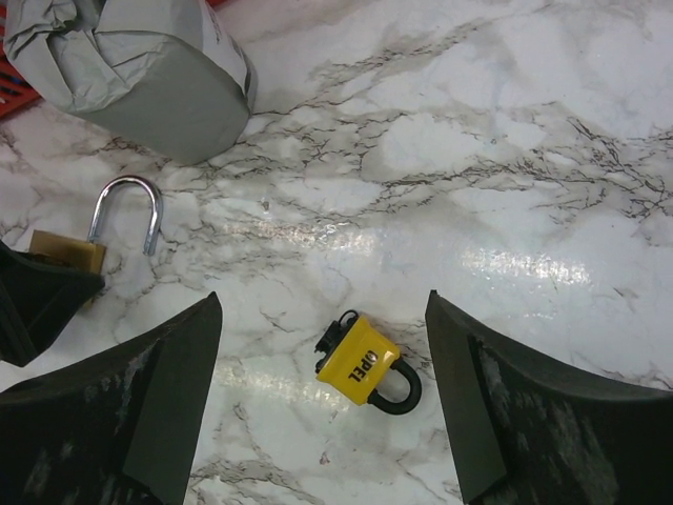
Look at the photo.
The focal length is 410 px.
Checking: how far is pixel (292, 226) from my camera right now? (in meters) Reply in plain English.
The distance from the camera to pixel (292, 226) is 0.301 meters.
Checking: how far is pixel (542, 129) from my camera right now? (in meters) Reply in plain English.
The distance from the camera to pixel (542, 129) is 0.268 meters.
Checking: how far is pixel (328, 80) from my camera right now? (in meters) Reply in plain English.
The distance from the camera to pixel (328, 80) is 0.304 meters.
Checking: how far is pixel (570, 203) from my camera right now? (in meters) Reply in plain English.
The distance from the camera to pixel (570, 203) is 0.261 meters.
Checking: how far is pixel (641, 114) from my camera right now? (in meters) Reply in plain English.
The distance from the camera to pixel (641, 114) is 0.256 meters.
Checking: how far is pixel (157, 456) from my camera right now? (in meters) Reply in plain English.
The distance from the camera to pixel (157, 456) is 0.097 meters.
